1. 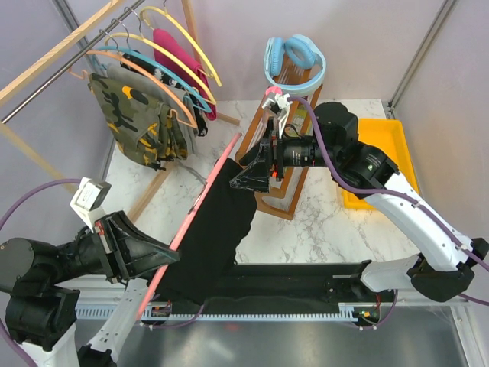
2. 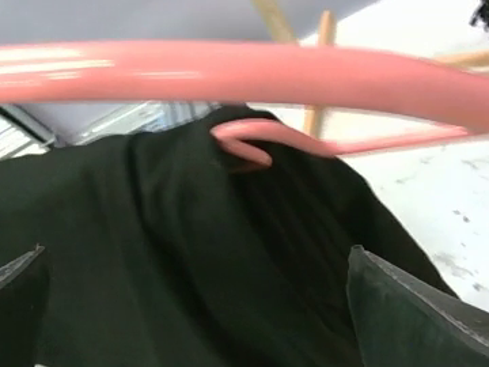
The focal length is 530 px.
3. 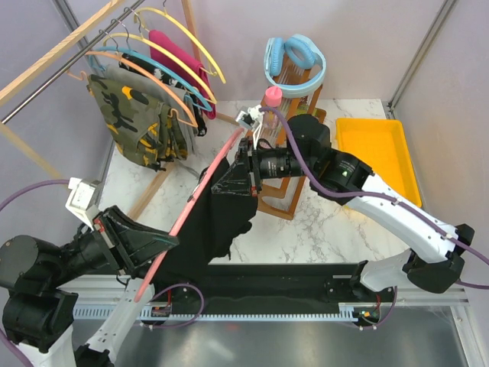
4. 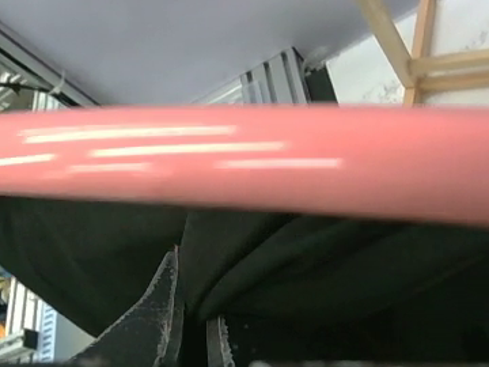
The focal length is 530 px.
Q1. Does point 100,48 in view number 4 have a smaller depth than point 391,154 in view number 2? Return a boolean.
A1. false

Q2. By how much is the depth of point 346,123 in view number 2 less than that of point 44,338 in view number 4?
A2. 105 mm

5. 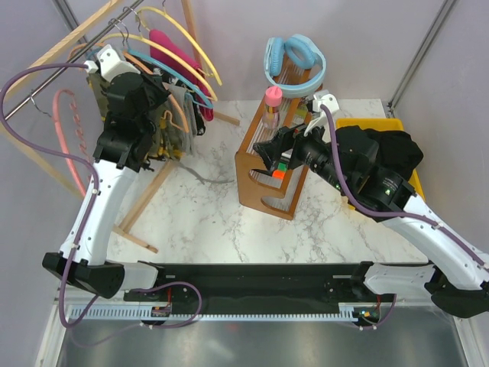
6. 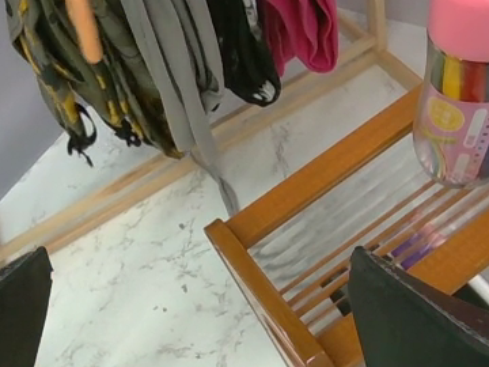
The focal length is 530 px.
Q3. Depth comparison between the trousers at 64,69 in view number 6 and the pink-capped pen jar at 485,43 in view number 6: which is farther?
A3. the trousers

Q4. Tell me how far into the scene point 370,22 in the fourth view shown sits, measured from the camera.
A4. about 544 mm

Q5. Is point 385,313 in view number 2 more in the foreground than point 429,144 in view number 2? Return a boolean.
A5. true

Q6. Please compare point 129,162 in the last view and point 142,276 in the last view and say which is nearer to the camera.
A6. point 142,276 in the last view

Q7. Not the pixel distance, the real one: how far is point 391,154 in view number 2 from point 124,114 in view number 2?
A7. about 449 mm

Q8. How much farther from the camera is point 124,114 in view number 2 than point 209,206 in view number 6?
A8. 191 mm

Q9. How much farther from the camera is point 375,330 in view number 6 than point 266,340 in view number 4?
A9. 44 mm

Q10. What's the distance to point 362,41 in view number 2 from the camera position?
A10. about 727 mm

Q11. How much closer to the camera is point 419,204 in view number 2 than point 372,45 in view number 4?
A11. 124 mm

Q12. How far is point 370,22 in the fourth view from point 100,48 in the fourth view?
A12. about 390 mm

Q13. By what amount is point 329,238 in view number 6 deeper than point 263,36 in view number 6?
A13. about 119 mm

